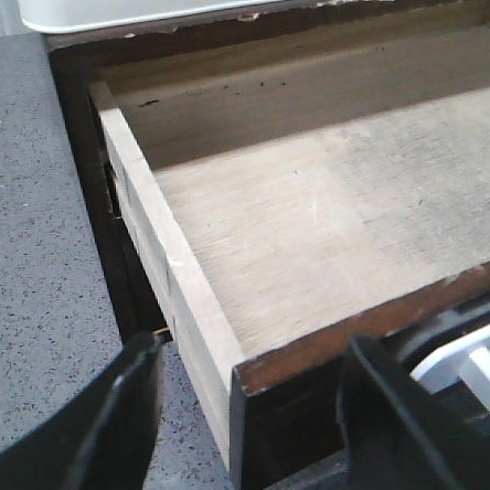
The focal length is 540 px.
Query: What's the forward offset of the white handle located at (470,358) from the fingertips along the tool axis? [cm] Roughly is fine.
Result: 3 centimetres
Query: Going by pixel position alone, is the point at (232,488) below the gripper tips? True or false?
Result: true
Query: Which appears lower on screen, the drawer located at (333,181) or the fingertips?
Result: the fingertips
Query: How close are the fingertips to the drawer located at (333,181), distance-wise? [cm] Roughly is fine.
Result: 20 centimetres
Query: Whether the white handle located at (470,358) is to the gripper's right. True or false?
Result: true
